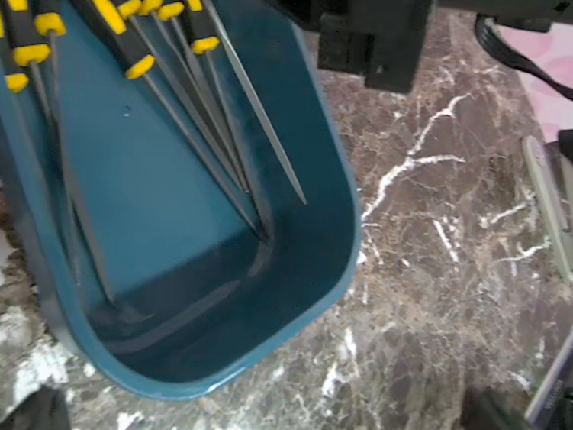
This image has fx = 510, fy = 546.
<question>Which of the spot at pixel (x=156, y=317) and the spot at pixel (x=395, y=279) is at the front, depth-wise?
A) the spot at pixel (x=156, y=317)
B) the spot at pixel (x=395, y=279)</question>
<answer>A) the spot at pixel (x=156, y=317)</answer>
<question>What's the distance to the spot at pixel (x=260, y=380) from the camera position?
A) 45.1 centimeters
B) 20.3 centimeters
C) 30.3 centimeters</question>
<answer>C) 30.3 centimeters</answer>
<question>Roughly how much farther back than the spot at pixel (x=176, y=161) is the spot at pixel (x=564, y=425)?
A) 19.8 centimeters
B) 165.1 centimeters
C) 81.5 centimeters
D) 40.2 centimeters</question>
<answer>A) 19.8 centimeters</answer>
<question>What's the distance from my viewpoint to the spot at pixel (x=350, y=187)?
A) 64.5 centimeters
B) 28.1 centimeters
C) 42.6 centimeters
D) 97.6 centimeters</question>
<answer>B) 28.1 centimeters</answer>
